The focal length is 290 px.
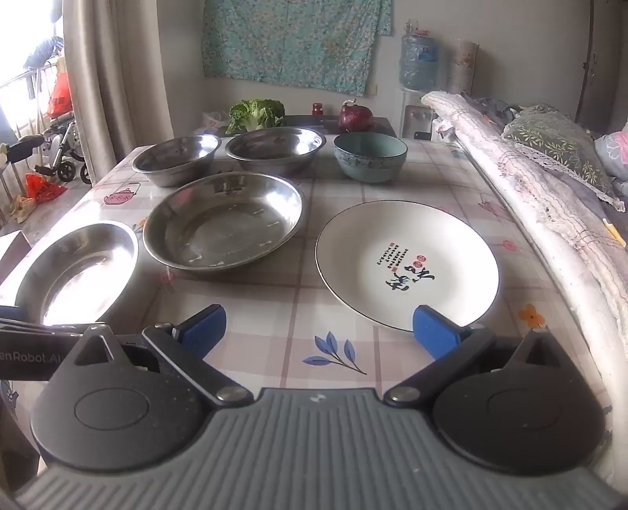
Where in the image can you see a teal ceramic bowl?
[370,155]

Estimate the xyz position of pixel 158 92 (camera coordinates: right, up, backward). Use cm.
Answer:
(-100.1, 91.8, -147.7)

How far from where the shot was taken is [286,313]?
0.904ft

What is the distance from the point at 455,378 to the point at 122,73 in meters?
1.95

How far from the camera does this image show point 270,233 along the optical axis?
368 mm

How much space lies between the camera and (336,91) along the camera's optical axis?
6.617ft

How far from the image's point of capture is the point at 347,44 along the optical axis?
178.2cm

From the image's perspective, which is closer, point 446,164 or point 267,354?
point 267,354

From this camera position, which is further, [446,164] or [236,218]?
[446,164]

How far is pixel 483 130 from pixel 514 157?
139mm

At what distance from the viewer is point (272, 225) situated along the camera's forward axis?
0.38m

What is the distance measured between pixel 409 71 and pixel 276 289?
1.97 meters

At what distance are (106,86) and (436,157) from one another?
67.96 inches

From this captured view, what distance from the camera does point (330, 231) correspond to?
0.33 m

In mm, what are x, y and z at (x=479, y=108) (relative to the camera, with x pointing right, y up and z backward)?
(505, 408, -754)

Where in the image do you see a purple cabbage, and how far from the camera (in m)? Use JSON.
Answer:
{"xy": [355, 116], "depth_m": 0.753}

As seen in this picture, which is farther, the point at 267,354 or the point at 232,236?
the point at 232,236

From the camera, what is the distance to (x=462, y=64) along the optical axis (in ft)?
5.35

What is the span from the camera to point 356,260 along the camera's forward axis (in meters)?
0.32
